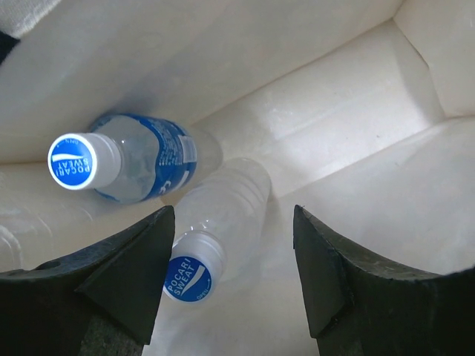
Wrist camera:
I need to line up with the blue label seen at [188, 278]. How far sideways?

1.9 centimetres left

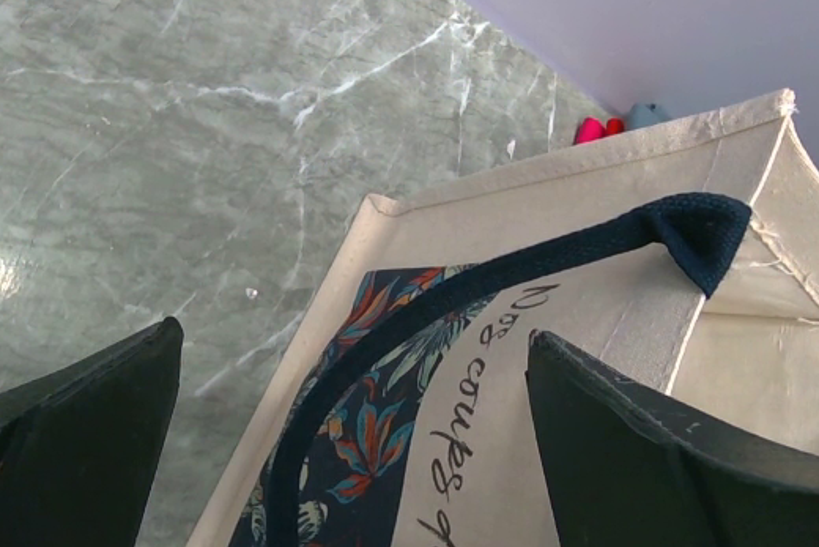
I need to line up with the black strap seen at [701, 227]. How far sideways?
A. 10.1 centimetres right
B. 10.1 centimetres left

A.

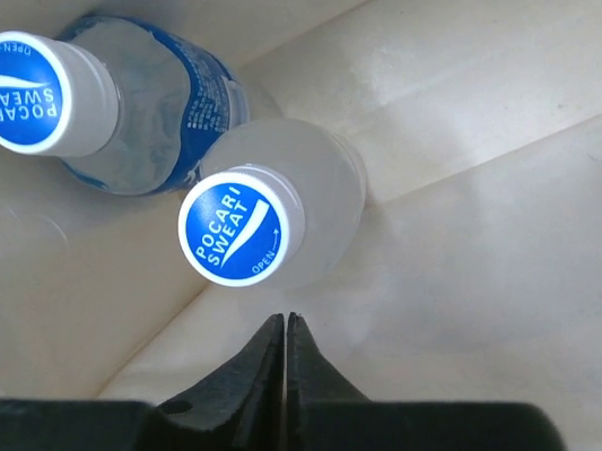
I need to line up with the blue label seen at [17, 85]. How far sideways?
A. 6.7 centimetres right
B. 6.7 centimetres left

B.

